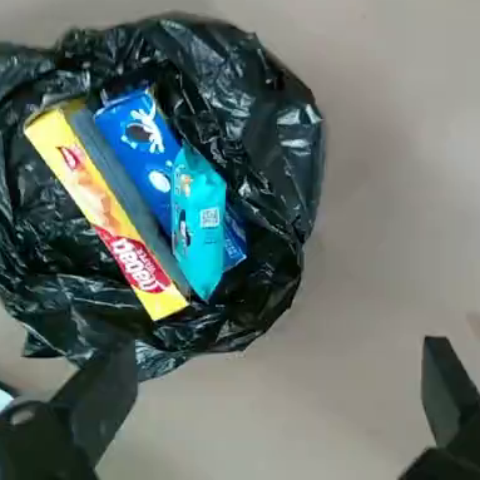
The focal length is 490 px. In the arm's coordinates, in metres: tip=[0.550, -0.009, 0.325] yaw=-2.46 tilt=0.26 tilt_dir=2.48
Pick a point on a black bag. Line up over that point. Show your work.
Black bag: at (240, 107)
Spot straight below the gripper: (283, 123)
Offset right in the image ≈ -0.030 m
Offset up in the image ≈ 0.028 m
Image right, in the arm's axes = (cos(yaw), sin(yaw)) = (cos(-2.46), sin(-2.46)) = (-0.777, -0.630)
Image up, in the arm's axes = (-sin(yaw), cos(yaw)) = (0.630, -0.777)
Move = offset right · image right + offset up · image up = -0.030 · (-0.777, -0.630) + 0.028 · (0.630, -0.777) = (0.041, -0.003) m
Target = tip + move = (0.550, -0.009) + (0.041, -0.003) = (0.591, -0.012) m
Distance to move = √(0.041² + (-0.003)²) = 0.041 m
Lined up before moving (within 0.02 m)? 0.041 ≥ 0.02, so no
